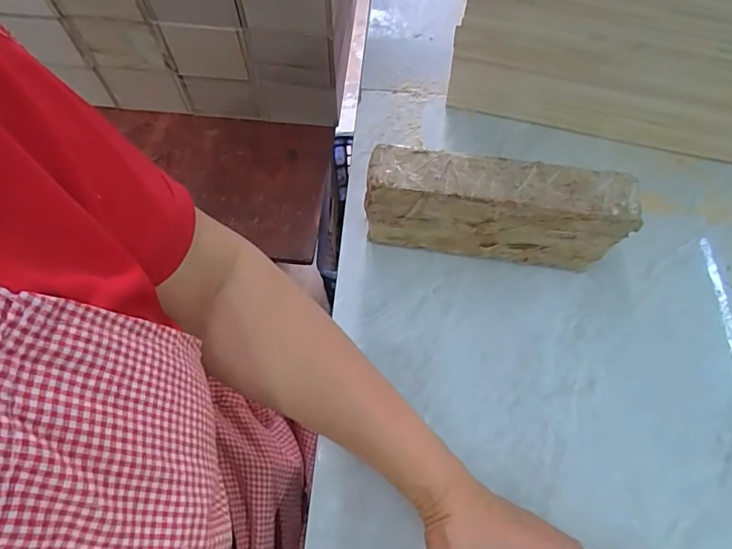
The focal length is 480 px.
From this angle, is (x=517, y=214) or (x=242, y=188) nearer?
(x=517, y=214)

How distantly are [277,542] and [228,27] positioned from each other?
63.4cm

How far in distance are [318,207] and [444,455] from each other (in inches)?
19.79

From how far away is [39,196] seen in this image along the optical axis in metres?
0.18

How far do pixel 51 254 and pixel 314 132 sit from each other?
0.68m

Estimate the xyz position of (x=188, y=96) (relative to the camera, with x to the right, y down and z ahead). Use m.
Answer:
(-0.292, -0.293, 0.794)

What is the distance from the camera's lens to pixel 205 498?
0.700 ft

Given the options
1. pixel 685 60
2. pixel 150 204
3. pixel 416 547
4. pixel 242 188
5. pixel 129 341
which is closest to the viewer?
pixel 129 341

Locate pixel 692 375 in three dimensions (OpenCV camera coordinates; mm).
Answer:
(279, 86, 412)

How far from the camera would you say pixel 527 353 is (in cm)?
41.9

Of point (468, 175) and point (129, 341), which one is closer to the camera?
point (129, 341)

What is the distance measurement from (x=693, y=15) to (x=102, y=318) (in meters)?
0.46

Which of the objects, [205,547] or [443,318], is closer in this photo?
[205,547]

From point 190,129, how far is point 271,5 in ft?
0.93

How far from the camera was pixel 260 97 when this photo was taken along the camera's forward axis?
778 millimetres

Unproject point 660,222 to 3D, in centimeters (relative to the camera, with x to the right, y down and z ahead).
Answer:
(28.7, -5.0, 47.1)

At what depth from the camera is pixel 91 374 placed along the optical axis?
0.18m

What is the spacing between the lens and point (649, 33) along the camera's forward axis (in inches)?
15.78

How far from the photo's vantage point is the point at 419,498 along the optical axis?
32.0 centimetres

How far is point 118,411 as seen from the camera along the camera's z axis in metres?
0.19

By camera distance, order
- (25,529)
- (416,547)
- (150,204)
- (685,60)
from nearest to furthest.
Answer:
(25,529) < (150,204) < (416,547) < (685,60)

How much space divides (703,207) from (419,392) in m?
0.34

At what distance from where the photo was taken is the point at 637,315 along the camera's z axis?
0.43m
